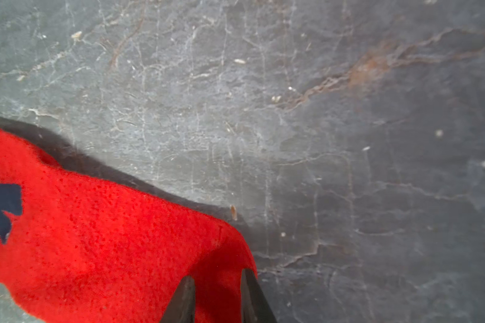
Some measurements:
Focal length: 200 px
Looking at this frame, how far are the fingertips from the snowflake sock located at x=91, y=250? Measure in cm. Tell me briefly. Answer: From the end effector fingertips to the snowflake sock located at x=91, y=250 it is 6.9cm.
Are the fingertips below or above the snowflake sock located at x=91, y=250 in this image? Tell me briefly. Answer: In the image, the fingertips are below the snowflake sock located at x=91, y=250.
